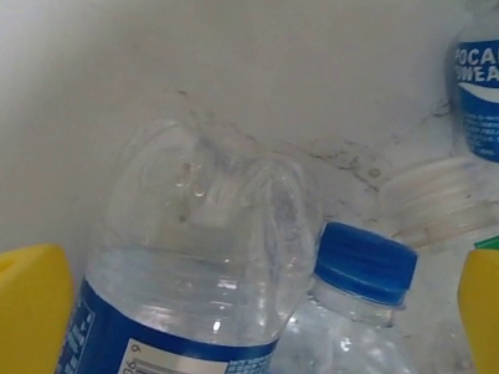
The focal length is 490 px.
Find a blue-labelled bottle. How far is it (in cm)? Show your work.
Location: (188, 297)
Edge pixels: (88, 262), (282, 330)
Apparent span = √((282 − 88)² + (330 − 262)²) = 206 px
Real span ≈ 5.6 cm
Depth = focal length × real span / apparent span = 490 × 5.6 / 206 = 13.3 cm
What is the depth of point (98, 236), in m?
0.157
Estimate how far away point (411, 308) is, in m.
0.209
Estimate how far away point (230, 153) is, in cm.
17.4
